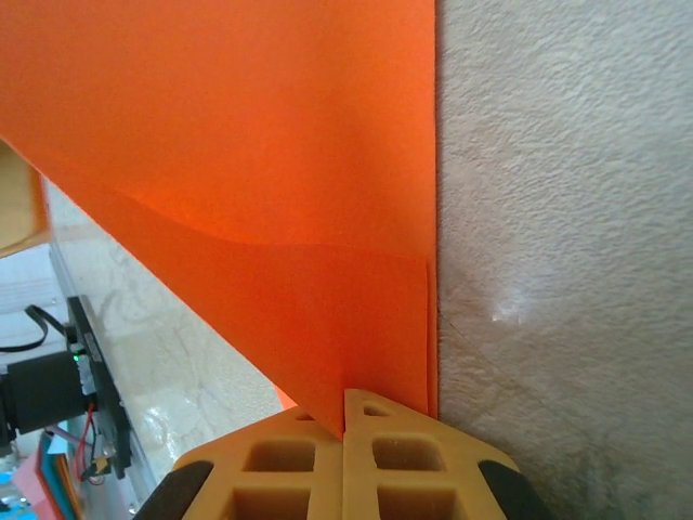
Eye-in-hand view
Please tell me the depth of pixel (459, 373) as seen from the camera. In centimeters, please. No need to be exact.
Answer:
That's 7 cm.
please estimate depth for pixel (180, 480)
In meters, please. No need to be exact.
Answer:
It's 0.06 m away.
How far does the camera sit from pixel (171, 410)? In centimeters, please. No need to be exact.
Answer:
23 cm, roughly.
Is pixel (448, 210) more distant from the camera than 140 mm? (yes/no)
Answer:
no
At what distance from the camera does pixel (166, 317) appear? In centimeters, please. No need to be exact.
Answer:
It's about 21 cm away.
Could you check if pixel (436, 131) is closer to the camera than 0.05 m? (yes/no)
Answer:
no
